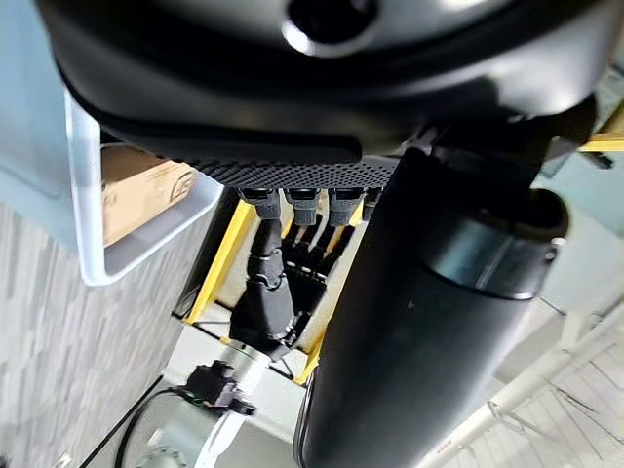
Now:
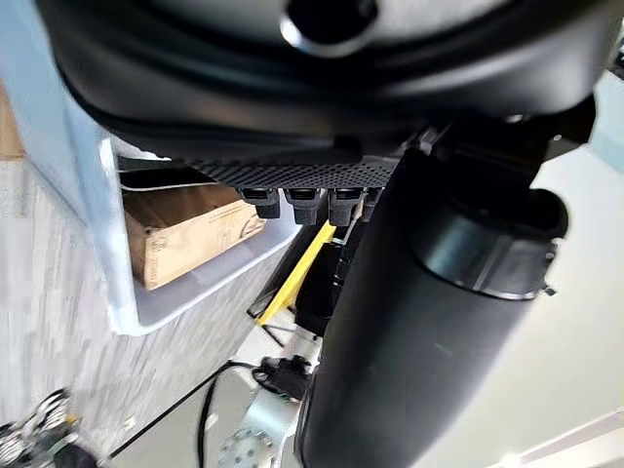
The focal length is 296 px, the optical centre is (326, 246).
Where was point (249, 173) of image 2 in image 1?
on the gripper
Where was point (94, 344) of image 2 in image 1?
[12, 367]
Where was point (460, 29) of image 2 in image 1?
on the gripper
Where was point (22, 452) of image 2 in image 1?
out of view
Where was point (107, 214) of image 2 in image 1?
[87, 158]
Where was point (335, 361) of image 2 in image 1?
on the gripper
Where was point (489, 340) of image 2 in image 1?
on the gripper
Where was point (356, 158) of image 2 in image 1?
on the gripper
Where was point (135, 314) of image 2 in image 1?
[101, 260]
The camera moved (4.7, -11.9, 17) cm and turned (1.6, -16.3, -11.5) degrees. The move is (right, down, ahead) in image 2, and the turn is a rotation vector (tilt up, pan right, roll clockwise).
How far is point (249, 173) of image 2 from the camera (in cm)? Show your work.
In image 1: it moves with the camera, so can't triangulate
Estimated depth ≈ 9.2 cm
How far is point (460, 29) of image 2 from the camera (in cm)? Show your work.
In image 1: it moves with the camera, so can't triangulate
Estimated depth ≈ 3.9 cm
